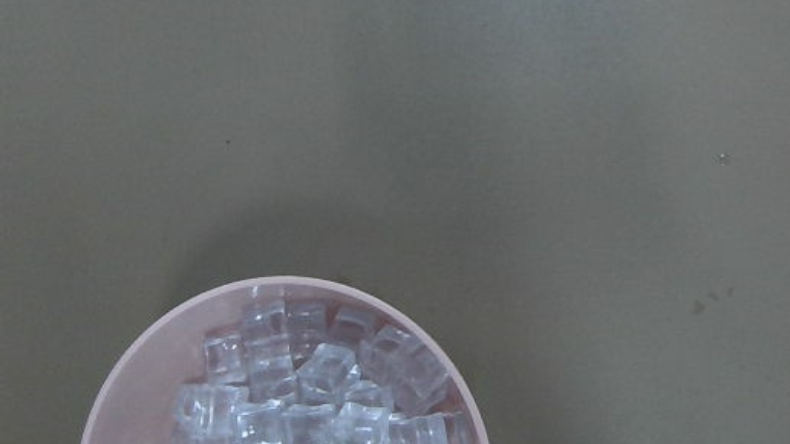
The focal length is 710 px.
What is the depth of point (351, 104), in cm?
44.0
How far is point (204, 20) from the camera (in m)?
0.455
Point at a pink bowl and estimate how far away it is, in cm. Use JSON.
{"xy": [127, 427], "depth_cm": 35.5}
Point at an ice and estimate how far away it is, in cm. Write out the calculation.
Pixel: (331, 369)
Edge pixels: (303, 398), (350, 351)
Size in pixels = √((350 − 303)² + (398 − 351)²) = 66 px
Actual size ≈ 3.3 cm
Distance = focal length × actual size ÷ size in pixels = 710 × 3.3 ÷ 66 = 35.5 cm
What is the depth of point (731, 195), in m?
0.413
